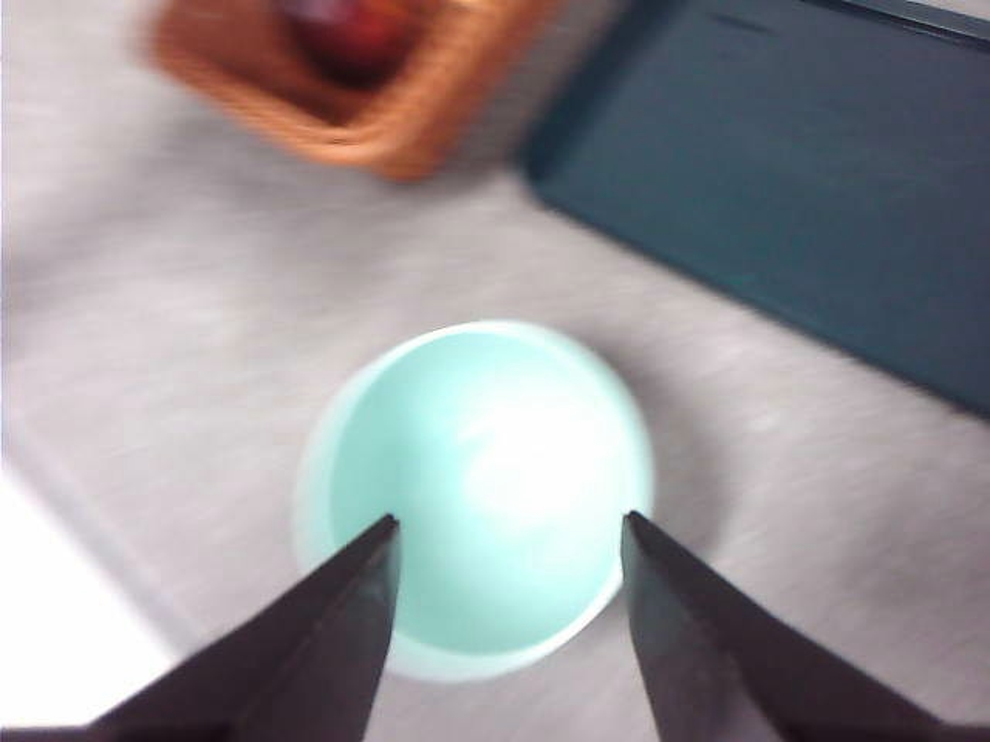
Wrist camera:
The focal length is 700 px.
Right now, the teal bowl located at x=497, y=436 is 7 in from the gripper tips.
